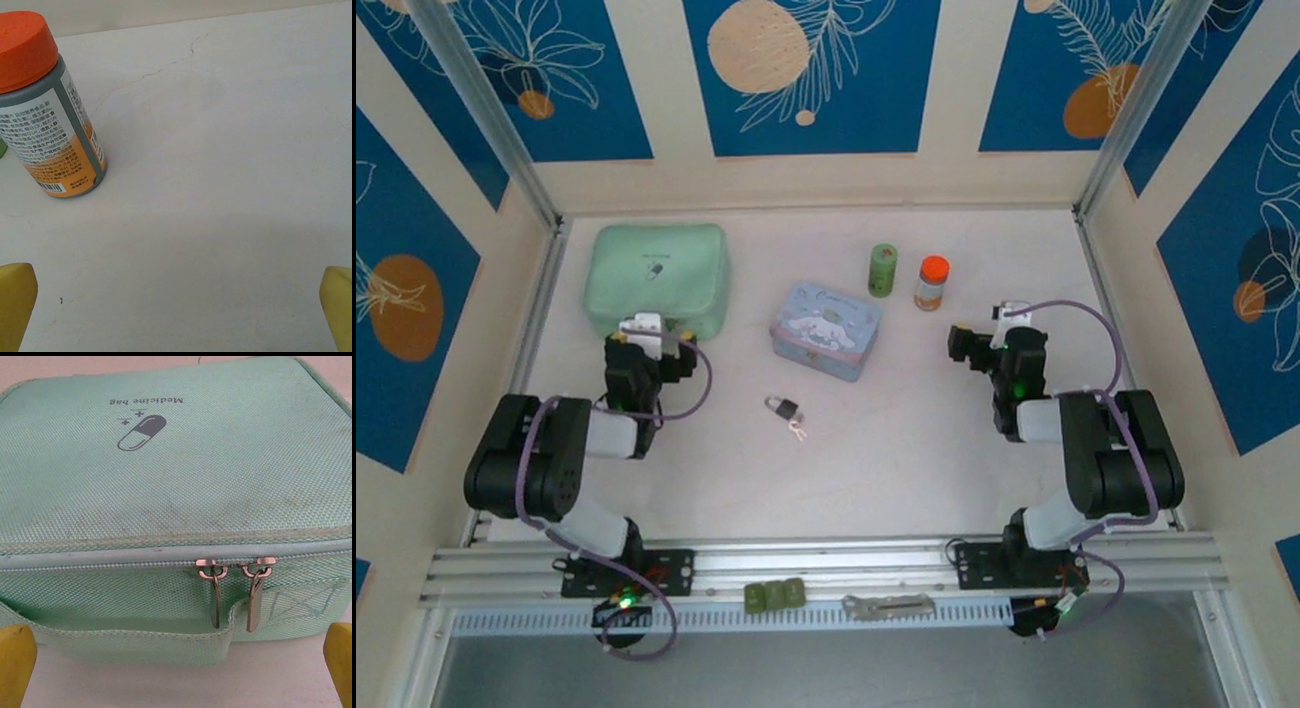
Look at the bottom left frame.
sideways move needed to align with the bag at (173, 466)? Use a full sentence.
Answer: In the left-right direction, the bag at (173, 466) is displaced from the claw by 0.2 cm left.
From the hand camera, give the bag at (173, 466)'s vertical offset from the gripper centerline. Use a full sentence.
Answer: To line the gripper up with the bag at (173, 466) in its own frame, it must move 3.8 cm up.
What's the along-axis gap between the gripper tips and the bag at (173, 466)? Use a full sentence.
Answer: Along the gripper's pointing direction, the bag at (173, 466) lies ahead of the fingertips by 7.9 cm.
